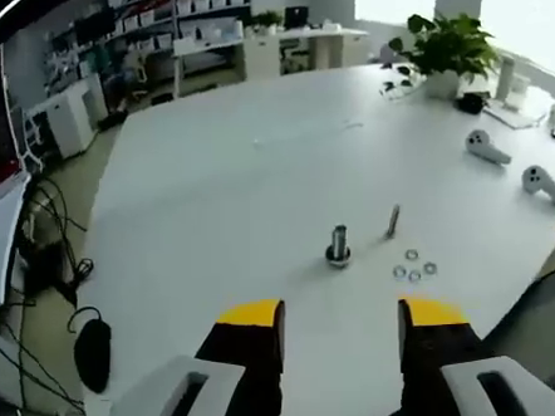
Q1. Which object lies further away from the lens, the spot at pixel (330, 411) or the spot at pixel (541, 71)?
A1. The spot at pixel (541, 71).

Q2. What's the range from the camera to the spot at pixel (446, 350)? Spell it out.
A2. Six centimetres.

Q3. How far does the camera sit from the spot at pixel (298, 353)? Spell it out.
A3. Twenty-eight centimetres.

